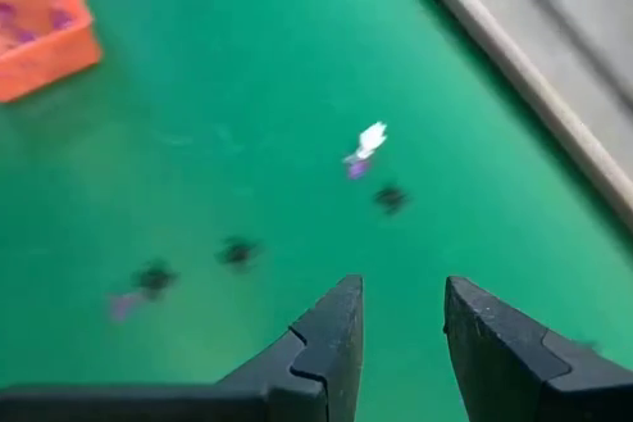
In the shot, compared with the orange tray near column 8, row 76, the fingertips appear lower.
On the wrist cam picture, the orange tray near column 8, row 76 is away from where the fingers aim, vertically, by 55 millimetres up.
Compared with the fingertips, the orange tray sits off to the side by 297 millimetres to the left.
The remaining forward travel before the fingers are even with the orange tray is 248 millimetres.
